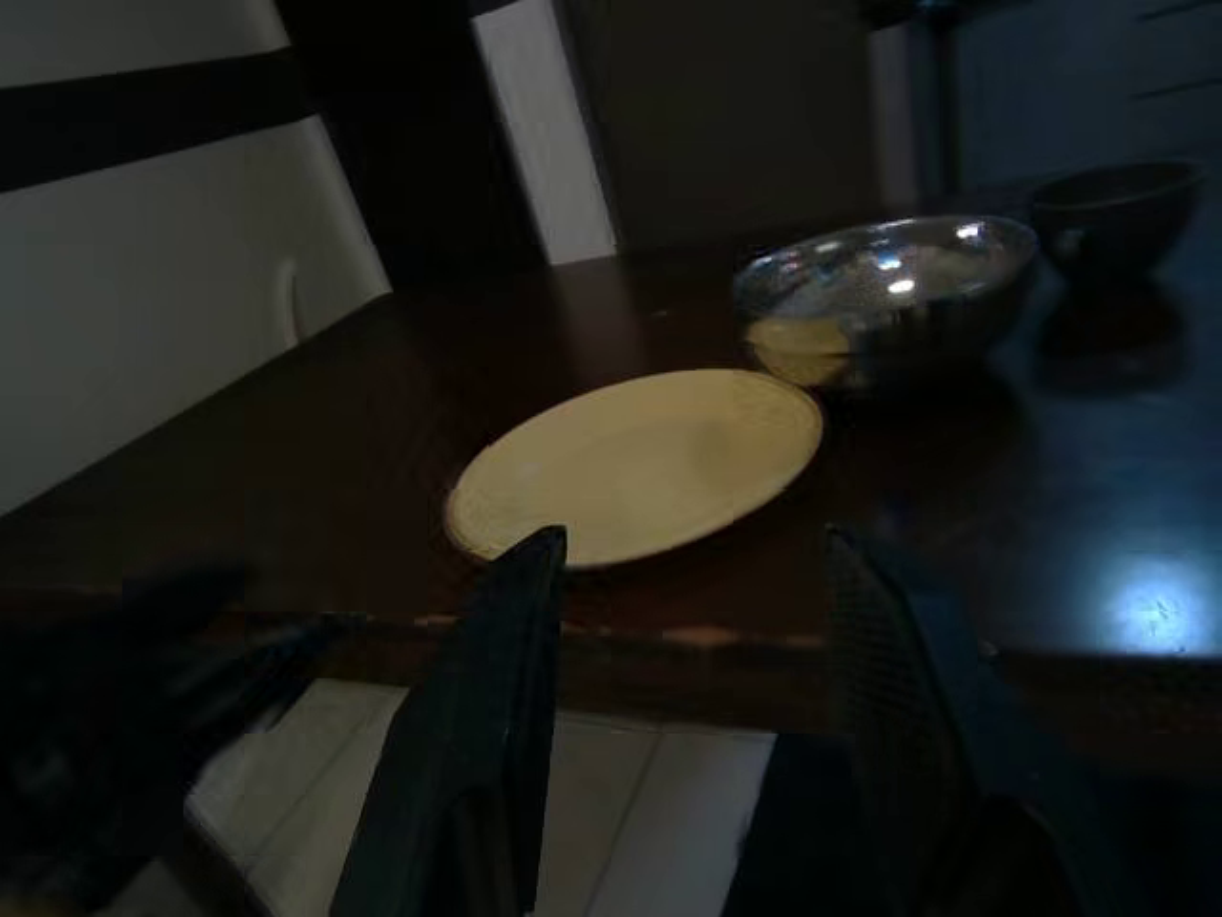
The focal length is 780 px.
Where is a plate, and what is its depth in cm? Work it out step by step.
Location: (642, 467)
Edges: (445, 523), (821, 416)
Size in pixels = sqrt((821 - 445)**2 + (523 - 416)**2) = 391 px
Actual size ~ 20.1 cm
Distance from the camera = focal length * actual size / size in pixels = 780 * 20.1 / 391 = 40.1 cm
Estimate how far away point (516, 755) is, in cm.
6.9
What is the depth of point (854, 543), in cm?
9.7
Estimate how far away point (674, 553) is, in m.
0.35
